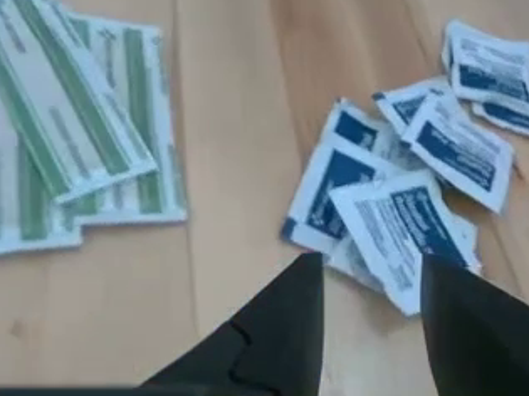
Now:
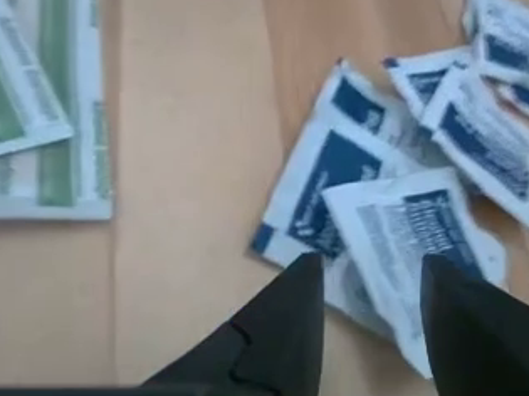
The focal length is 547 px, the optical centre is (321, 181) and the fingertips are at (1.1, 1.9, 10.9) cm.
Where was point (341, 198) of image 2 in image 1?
[343, 197]
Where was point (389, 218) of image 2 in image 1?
[380, 209]
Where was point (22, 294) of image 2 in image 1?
[137, 269]
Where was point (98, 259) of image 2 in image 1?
[180, 247]
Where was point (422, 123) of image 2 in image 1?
[402, 138]
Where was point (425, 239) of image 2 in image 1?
[410, 223]
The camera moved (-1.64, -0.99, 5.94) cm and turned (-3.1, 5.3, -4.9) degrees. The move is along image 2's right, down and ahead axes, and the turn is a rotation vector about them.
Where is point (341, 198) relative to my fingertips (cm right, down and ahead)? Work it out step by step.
In image 1: (343, 197)
Lens distortion: small
Corrected for the turn = (343, 197) rotated by (3.1, -5.3, 4.9) degrees = (292, 167)
Disparity in x = 292 - 341 = -49 px
Pixels from centre = 292 - 321 = -29 px
Depth = (focal length * move right - pixels from centre * move ahead) / disparity = (547 * (-1.64) - (-29) * 5.94) / (-49) = (-897.08 - (-172.26)) / (-49) = -724.82 / (-49) = 14.8 cm
Right of the camera = (x - centre x) * depth / focal length = (341 - 321) * 14.8 / 547 = 0.5 cm
Down from the camera = (y - centre y) * depth / focal length = (198 - 181) * 14.8 / 547 = 0.5 cm
From the fingertips = (right, down, depth) - fingertips = (0.5, 0.5, 14.8) - (1.1, 1.9, 10.9) = (-0.6, -1.4, 3.9) cm
Is that point where the fingertips would close? no
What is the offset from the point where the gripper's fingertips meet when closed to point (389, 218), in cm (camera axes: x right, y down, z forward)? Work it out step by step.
In image 1: (380, 209)
Lens distortion: small
Corrected for the turn = (380, 209) rotated by (3.1, -5.3, 4.9) degrees = (328, 182)
Disparity in x = 328 - 389 = -61 px
Pixels from centre = 328 - 321 = 7 px
Depth = (focal length * move right - pixels from centre * move ahead) / disparity = (547 * (-1.64) - 7 * 5.94) / (-61) = (-897.08 - 41.58) / (-61) = -938.66 / (-61) = 15.4 cm
Right of the camera = (x - centre x) * depth / focal length = (389 - 321) * 15.4 / 547 = 1.9 cm
Down from the camera = (y - centre y) * depth / focal length = (218 - 181) * 15.4 / 547 = 1.0 cm
From the fingertips = (right, down, depth) - fingertips = (1.9, 1.0, 15.4) - (1.1, 1.9, 10.9) = (0.8, -0.9, 4.5) cm
Is that point where the fingertips would close? no
